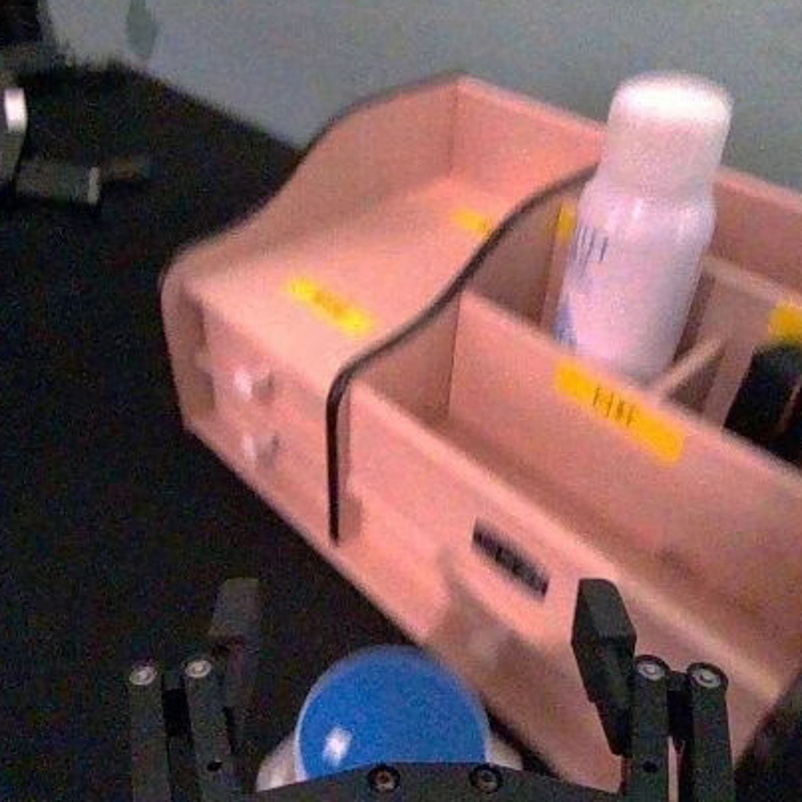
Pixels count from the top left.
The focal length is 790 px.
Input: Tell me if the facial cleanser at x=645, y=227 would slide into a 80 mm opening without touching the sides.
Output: yep
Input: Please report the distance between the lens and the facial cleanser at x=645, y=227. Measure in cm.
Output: roughly 24.3 cm
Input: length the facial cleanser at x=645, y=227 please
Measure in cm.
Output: roughly 9.6 cm
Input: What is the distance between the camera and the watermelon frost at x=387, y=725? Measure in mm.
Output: roughly 218 mm
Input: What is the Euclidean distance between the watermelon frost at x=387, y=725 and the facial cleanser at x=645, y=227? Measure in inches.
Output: roughly 6.5 in
